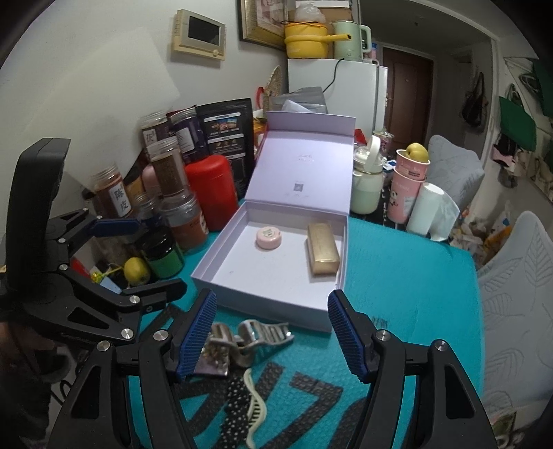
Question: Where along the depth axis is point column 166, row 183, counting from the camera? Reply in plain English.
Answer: 13.6 inches from the camera.

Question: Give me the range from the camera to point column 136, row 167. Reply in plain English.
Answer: Roughly 14.9 inches from the viewpoint.

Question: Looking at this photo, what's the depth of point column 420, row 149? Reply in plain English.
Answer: Point column 420, row 149 sits about 13.8 inches away.

